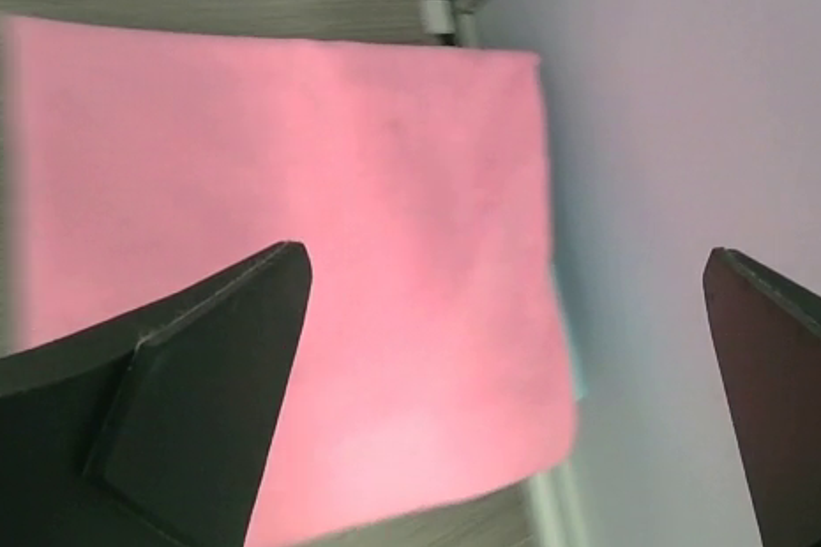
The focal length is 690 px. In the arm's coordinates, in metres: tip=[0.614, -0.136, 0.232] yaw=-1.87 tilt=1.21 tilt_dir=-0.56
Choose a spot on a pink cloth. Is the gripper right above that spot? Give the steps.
Pink cloth: at (168, 152)
Going straight down, the gripper lands at: (275, 307)
Error right in the image ≈ -0.048 m
Error up in the image ≈ 0.061 m
Image right, in the arm's axes = (cos(yaw), sin(yaw)) = (cos(-1.87), sin(-1.87)) = (-0.295, -0.956)
Image up, in the arm's axes = (-sin(yaw), cos(yaw)) = (0.956, -0.295)
Move = error right * image right + error up * image up = -0.048 * (-0.295, -0.956) + 0.061 * (0.956, -0.295) = (0.072, 0.028) m
New position = tip + move = (0.614, -0.136) + (0.072, 0.028) = (0.686, -0.108) m
Distance to move = sqrt(0.072^2 + 0.028^2) = 0.077 m
Lined up (within 0.02 m)? 0.077 >= 0.02, so no
